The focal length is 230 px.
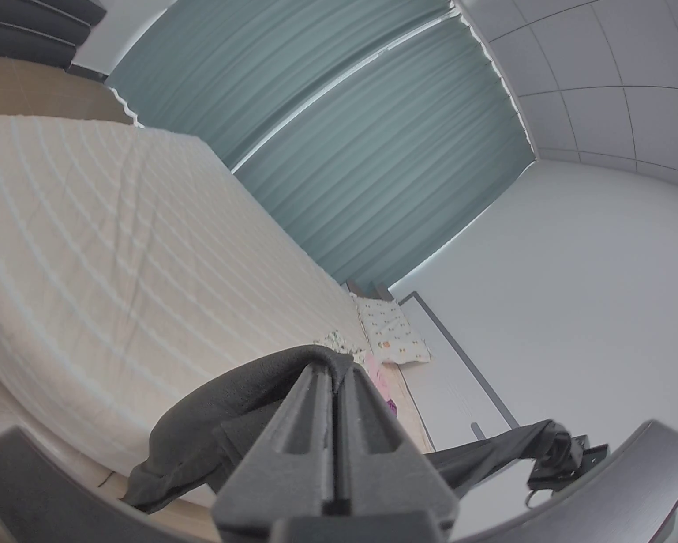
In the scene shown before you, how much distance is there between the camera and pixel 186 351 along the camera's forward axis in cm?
40.1

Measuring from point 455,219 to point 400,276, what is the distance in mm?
803

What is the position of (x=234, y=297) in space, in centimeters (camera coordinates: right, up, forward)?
(-31.2, -8.3, 64.9)

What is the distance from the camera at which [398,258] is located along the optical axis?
86.91 inches

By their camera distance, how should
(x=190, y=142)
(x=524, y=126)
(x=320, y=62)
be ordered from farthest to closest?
(x=524, y=126) > (x=320, y=62) > (x=190, y=142)

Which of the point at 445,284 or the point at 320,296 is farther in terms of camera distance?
the point at 445,284

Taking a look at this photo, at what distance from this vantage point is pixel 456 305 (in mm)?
1611

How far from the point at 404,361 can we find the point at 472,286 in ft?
2.615

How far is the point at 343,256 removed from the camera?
83.11 inches

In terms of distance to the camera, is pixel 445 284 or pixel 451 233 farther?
pixel 451 233

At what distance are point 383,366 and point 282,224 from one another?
1.349 metres

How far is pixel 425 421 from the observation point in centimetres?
117.1

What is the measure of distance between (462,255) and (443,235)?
33.9cm

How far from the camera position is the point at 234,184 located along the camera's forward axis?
1266mm

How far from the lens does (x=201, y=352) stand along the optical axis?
17.02 inches

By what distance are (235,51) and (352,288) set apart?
7.506 feet

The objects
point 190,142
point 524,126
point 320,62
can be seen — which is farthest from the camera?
point 524,126

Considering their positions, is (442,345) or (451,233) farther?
(451,233)

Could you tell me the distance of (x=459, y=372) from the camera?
49.14 inches

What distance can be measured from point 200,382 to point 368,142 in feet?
6.155

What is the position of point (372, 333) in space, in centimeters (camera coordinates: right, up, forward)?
(22.2, -41.7, 150.5)

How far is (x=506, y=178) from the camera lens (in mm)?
1967

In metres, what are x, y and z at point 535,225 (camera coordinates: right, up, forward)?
(1.630, 0.338, 1.509)
